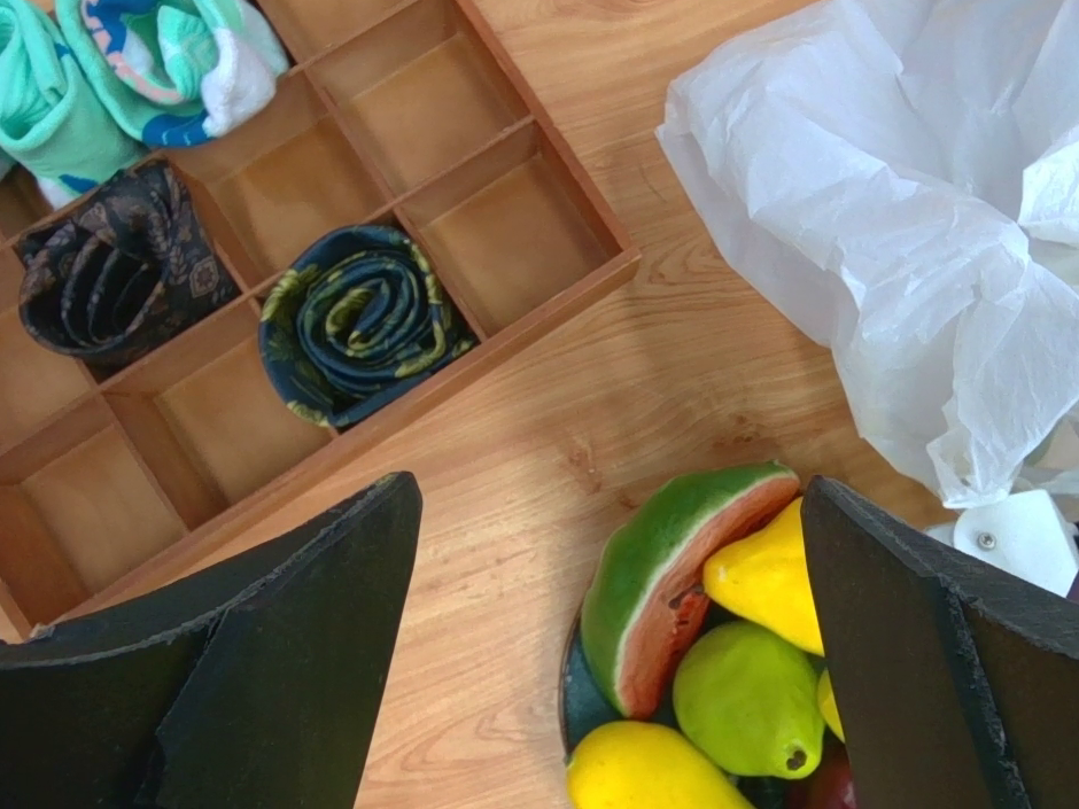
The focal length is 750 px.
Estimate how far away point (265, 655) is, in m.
0.084
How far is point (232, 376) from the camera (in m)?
0.401
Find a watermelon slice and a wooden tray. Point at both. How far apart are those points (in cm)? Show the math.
Watermelon slice: pixel (713, 506), depth ≈ 34.4 cm
Wooden tray: pixel (95, 474), depth ≈ 39.4 cm
Gap across the image ≈ 32.2 cm
Depth gap = 39.4 - 34.4 = 5.0 cm
Total distance = sqrt(gap across the image^2 + depth gap^2) = sqrt(32.2^2 + 5.0^2) = 32.6 cm
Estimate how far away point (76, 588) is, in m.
0.383
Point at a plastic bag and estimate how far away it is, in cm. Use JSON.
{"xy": [836, 150], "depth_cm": 29.3}
